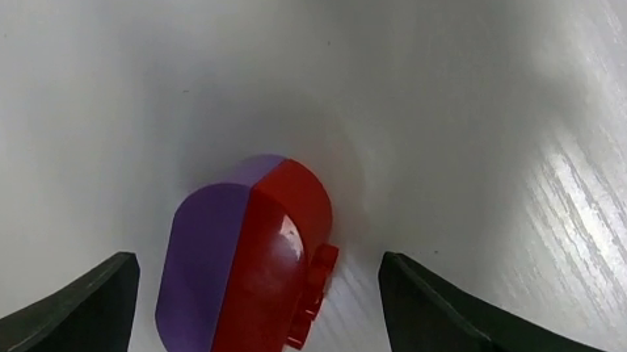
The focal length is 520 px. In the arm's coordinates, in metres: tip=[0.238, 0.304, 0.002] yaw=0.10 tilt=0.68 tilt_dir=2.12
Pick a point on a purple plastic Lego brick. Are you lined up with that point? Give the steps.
Purple plastic Lego brick: pixel (210, 216)
Where the gripper would land, going straight down: (258, 264)
Gap right in the picture ≈ -0.005 m
Gap up in the picture ≈ 0.020 m
Picture right, in the arm's axes = (cos(yaw), sin(yaw)) = (cos(0.10), sin(0.10)) = (0.995, 0.100)
Picture up, in the arm's axes = (-sin(yaw), cos(yaw)) = (-0.100, 0.995)
Move = gap right · picture right + gap up · picture up = -0.005 · (0.995, 0.100) + 0.020 · (-0.100, 0.995) = (-0.007, 0.019) m
Target = tip + move = (0.238, 0.304) + (-0.007, 0.019) = (0.231, 0.323) m
Length of the move = √((-0.007)² + 0.019²) = 0.02025 m
Lined up (within 0.02 m)? 0.02025 ≥ 0.02, so no
